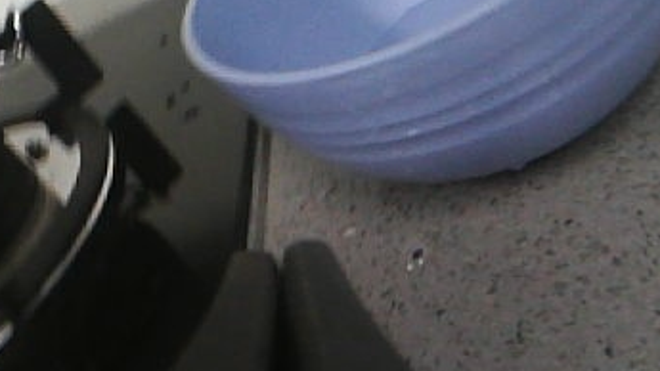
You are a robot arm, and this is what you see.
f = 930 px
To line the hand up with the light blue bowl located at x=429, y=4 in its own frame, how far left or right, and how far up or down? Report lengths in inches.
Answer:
2 inches to the right, 1 inch down
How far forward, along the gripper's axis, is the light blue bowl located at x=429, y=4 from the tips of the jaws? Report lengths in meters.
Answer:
0.22 meters
